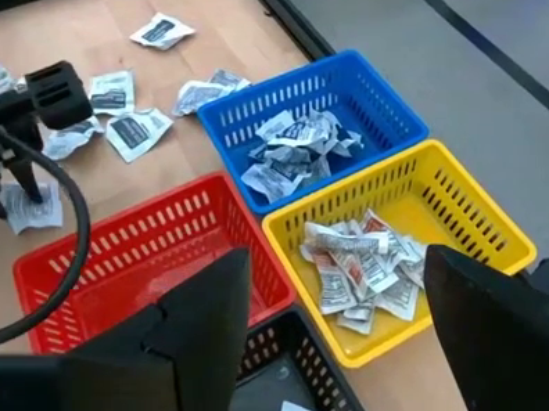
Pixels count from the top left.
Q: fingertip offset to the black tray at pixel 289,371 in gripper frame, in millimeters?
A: 13 to the left, 167 down, 144 forward
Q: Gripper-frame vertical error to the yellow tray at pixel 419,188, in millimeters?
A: 76 down
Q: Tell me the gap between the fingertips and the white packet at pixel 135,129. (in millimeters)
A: 351
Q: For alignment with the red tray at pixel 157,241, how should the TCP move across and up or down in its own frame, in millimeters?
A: 113 to the left, 101 down
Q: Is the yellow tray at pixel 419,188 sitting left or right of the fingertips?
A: right
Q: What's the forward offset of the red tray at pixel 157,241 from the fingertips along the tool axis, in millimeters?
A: 206
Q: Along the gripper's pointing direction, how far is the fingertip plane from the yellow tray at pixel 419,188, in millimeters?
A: 251
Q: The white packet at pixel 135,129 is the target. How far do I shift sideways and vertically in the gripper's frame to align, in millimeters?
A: 157 to the left, 40 down
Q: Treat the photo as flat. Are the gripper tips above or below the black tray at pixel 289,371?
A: above
